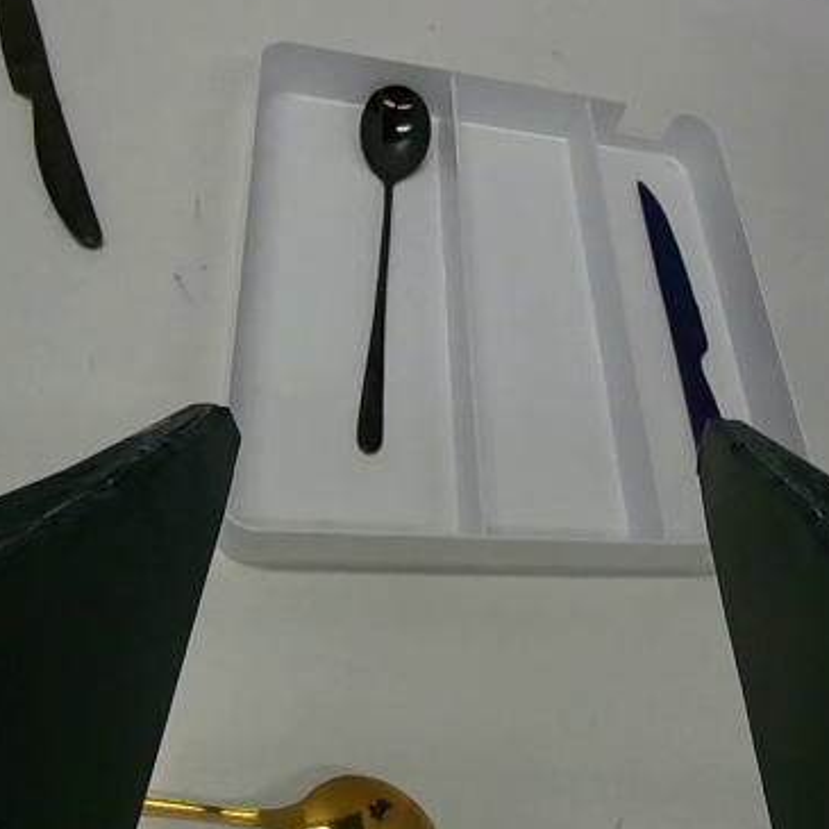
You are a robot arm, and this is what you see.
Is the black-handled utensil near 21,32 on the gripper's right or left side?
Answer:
Left, that's it.
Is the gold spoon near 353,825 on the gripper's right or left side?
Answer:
Left, that's it.
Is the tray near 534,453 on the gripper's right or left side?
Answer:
Right, that's it.
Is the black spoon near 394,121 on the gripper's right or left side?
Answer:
Left, that's it.
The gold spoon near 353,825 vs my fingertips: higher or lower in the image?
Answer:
In the image, the gold spoon near 353,825 appears lower than the fingertips.
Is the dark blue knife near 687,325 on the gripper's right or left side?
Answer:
Right, that's it.
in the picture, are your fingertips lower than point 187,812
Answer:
No.
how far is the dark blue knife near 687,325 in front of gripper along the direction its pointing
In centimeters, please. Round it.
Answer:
The dark blue knife near 687,325: 23 centimeters.
